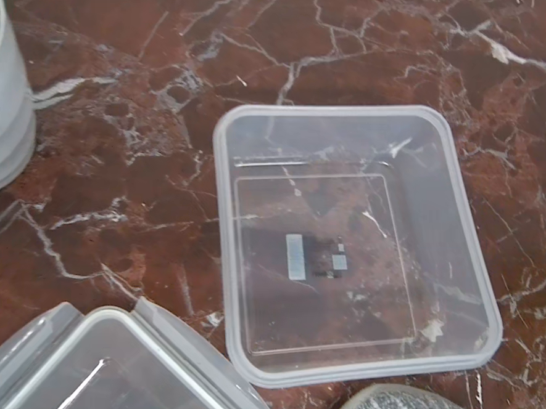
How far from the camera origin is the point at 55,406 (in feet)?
0.851

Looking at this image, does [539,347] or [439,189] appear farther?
[539,347]

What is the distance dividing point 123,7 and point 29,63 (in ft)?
0.323

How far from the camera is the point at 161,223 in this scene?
32.0 cm

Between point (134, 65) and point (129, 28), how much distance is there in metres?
0.039

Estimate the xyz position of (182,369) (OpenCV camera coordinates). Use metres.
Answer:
(-0.063, 0.107, 0.278)

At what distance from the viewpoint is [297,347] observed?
307 millimetres

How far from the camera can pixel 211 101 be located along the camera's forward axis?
1.209 ft

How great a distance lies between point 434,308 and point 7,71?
1.110 feet

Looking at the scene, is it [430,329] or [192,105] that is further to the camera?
[192,105]

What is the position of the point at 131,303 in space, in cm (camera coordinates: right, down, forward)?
(-10.4, 6.9, 29.4)

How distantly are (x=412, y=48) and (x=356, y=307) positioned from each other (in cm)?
26.0

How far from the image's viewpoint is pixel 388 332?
326mm

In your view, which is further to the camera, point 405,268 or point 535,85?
point 535,85

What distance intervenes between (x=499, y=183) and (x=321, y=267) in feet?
0.630

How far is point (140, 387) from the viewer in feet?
0.901

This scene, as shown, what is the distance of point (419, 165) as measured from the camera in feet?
1.117

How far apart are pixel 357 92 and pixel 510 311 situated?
0.727 ft

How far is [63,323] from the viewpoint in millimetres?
267

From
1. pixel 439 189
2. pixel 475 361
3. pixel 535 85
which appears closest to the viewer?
pixel 475 361

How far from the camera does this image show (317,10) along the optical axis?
0.431 meters

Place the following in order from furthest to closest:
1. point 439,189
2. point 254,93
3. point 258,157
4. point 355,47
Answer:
point 355,47, point 254,93, point 258,157, point 439,189

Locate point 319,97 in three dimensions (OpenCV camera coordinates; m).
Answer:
(0.042, -0.093, 0.394)
